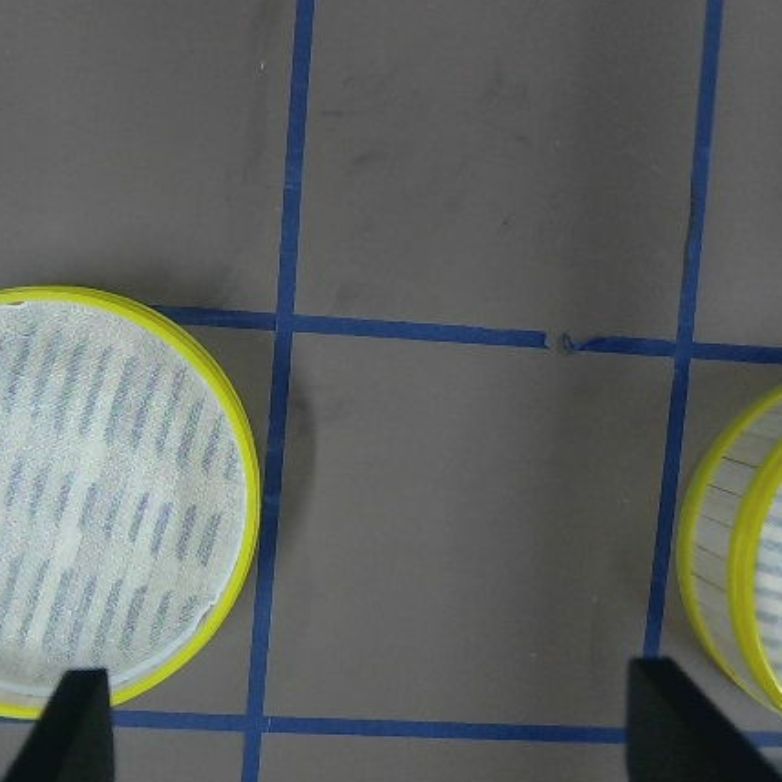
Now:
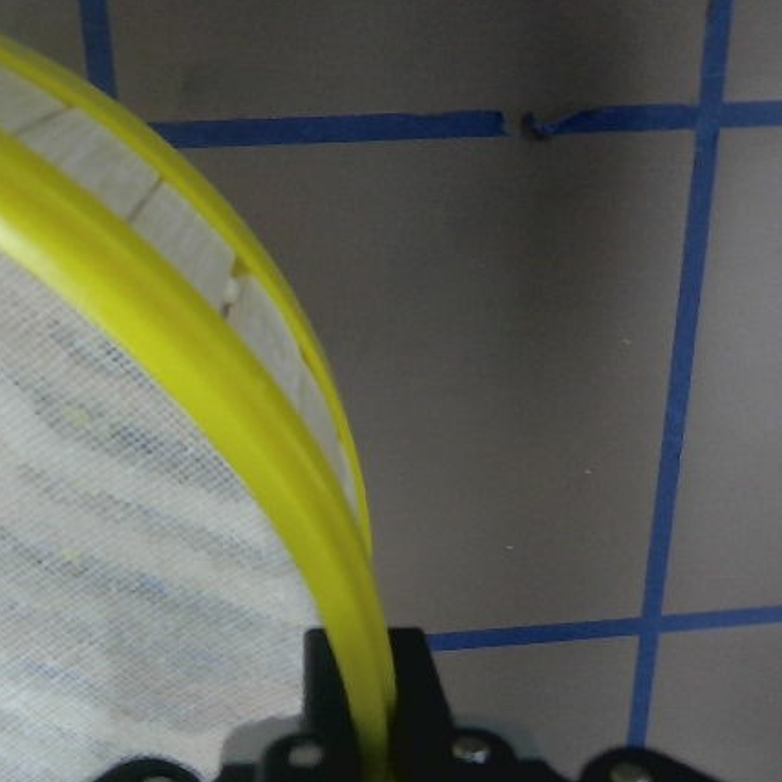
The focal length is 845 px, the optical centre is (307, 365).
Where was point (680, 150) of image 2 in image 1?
[665, 370]
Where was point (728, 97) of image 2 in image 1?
[696, 339]
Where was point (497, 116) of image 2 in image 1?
[543, 334]
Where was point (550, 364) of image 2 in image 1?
[572, 512]
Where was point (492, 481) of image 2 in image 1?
[525, 600]
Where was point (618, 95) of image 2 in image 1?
[623, 329]
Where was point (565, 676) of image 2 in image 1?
[576, 779]
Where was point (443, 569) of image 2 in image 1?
[484, 669]
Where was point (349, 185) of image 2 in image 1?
[440, 370]
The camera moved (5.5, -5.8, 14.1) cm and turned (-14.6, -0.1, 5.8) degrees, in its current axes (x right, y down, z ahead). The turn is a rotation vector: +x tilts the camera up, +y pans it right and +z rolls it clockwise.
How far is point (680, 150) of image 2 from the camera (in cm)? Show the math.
Same point in image 1: (665, 370)
Lens distortion: small
Corrected for the turn = (665, 370) rotated by (14.6, 0.1, -5.8) degrees = (668, 112)
Parallax in y = 112 - 150 = -38 px
Pixels from centre = 112 - 365 = -253 px
Depth = (focal length · move down - pixels from centre · move ahead) / parallax = (845 · (-5.8) - (-253) · 14.1) / (-38) = (-4901 - (-3567.3)) / (-38) = -1333.7 / (-38) = 35.1 cm
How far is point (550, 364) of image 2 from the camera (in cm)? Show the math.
Same point in image 1: (572, 512)
Lens distortion: small
Corrected for the turn = (572, 512) rotated by (14.6, 0.1, -5.8) degrees = (574, 268)
Parallax in y = 268 - 364 = -96 px
Pixels from centre = 268 - 365 = -97 px
Depth = (focal length · move down - pixels from centre · move ahead) / parallax = (845 · (-5.8) - (-97) · 14.1) / (-96) = (-4901 - (-1367.7)) / (-96) = -3533.3 / (-96) = 36.8 cm
